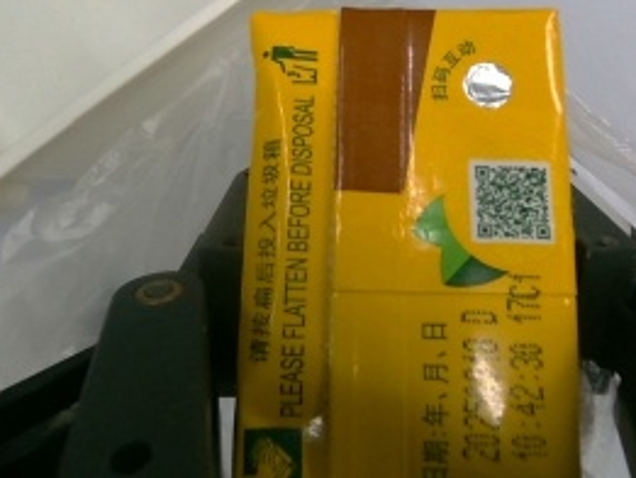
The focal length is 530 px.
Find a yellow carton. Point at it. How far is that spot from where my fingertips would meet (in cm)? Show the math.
Where the fingertips would meet: at (406, 215), depth ≈ 11.2 cm
Yellow carton: at (434, 376), depth ≈ 6.9 cm
Forward = object depth − fingertip depth = 6.9 − 11.2 = -4.3 cm
Right of the fingertips ≈ 0.0 cm
Down from the fingertips ≈ 1.8 cm
Straight-line distance = √(forward² + right² + down²) = √((-4.3)² + 0.0² + 1.8²) = 4.7 cm
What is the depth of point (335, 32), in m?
0.081
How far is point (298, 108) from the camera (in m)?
0.079
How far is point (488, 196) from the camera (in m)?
0.074
